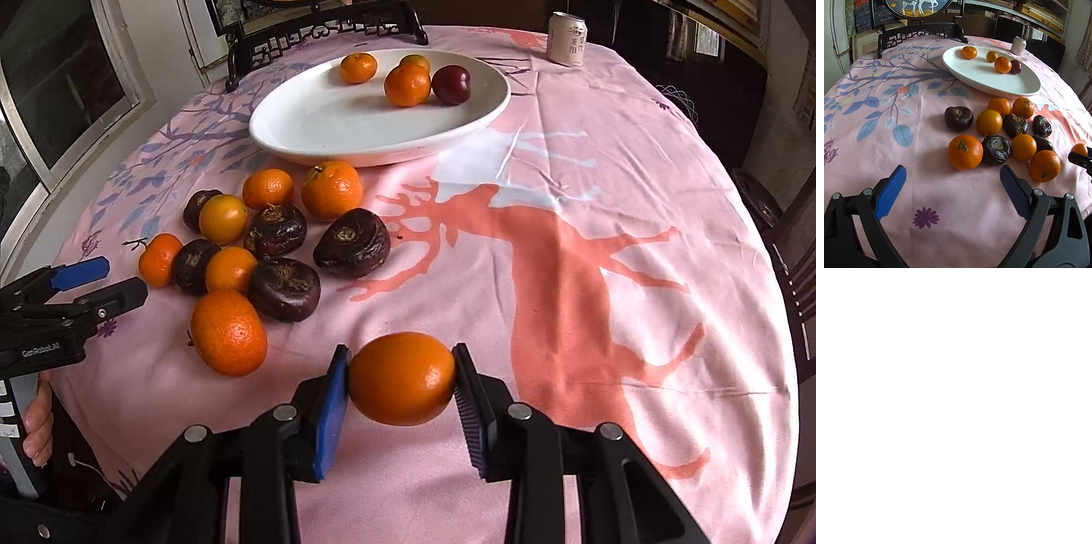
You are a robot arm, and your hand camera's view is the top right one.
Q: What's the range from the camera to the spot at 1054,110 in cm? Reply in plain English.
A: The spot at 1054,110 sits about 23.9cm away.
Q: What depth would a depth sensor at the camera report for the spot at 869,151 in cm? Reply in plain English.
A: Estimated at 14.0cm.
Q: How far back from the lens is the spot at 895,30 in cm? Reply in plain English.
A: The depth is 32.6cm.
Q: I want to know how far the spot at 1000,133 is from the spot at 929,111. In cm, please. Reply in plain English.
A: That's roughly 11.5cm.
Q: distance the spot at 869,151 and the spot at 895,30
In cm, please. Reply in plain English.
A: Roughly 48.6cm.
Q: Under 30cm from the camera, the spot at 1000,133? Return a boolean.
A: True
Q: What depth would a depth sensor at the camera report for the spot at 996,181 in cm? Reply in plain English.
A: 14.0cm.
